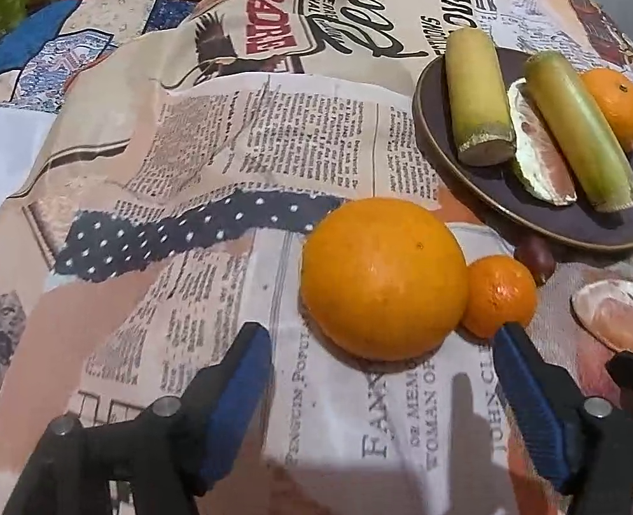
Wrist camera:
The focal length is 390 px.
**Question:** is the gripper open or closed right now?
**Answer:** the gripper is open.

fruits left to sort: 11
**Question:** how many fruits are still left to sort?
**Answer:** 11 fruits

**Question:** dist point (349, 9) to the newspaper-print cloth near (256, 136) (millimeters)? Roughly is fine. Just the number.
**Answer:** 248

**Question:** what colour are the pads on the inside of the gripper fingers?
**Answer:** dark blue

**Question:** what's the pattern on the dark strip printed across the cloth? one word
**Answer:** dots

